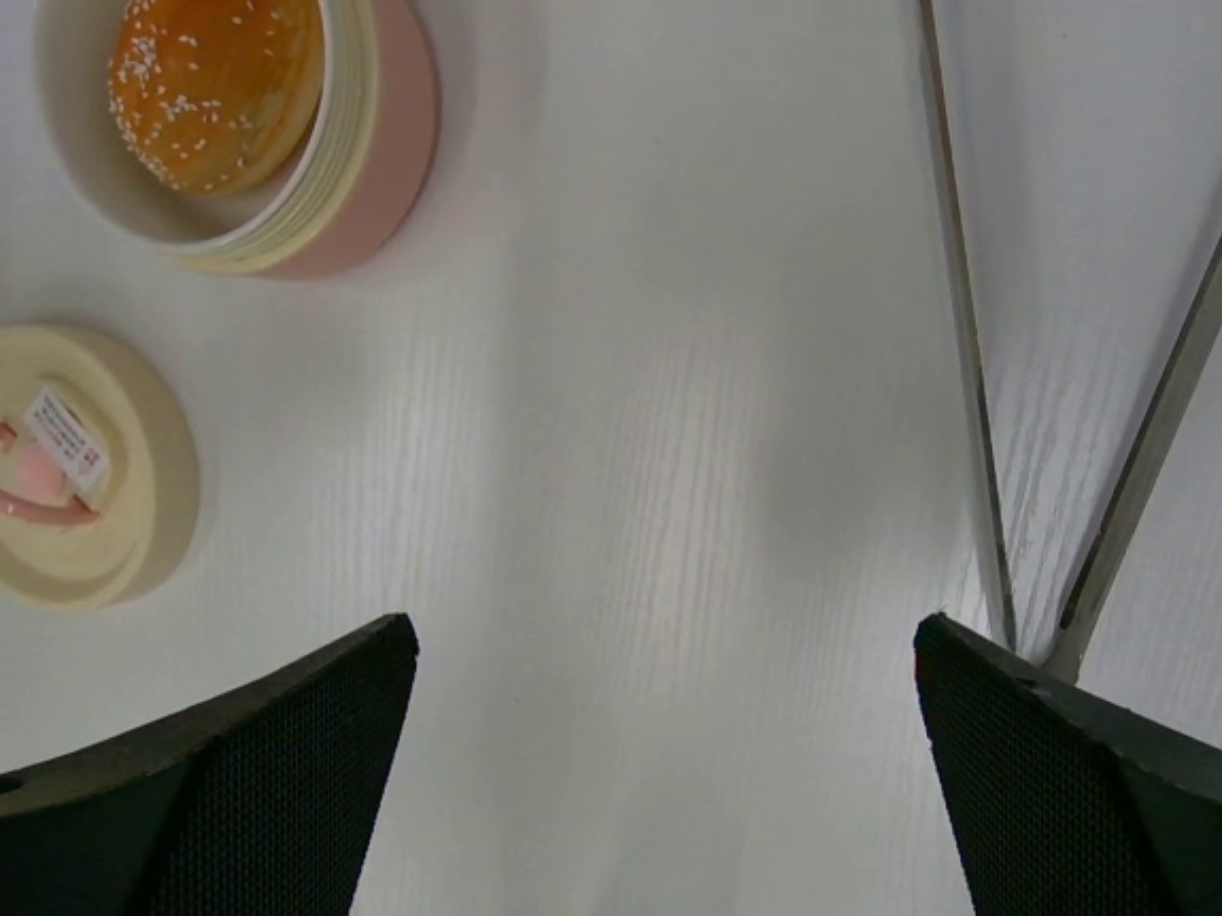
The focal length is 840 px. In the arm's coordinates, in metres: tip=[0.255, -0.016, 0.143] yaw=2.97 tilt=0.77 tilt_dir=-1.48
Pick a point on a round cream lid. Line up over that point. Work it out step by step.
Round cream lid: at (96, 543)
Where the gripper would land: (759, 527)
Error right in the image ≈ -0.266 m
Error up in the image ≈ -0.017 m
Image right, in the arm's axes = (cos(yaw), sin(yaw)) = (cos(2.97), sin(2.97)) = (-0.985, 0.171)
Image up, in the arm's axes = (-sin(yaw), cos(yaw)) = (-0.171, -0.985)
Move = error right × image right + error up × image up = -0.266 × (-0.985, 0.171) + (-0.017) × (-0.171, -0.985) = (0.265, -0.029) m
New position = tip + move = (0.255, -0.016) + (0.265, -0.029) = (0.520, -0.045) m
Length of the move = √(0.265² + (-0.029)²) = 0.267 m
Lined up to begin with (within 0.02 m)? 0.267 ≥ 0.02, so no
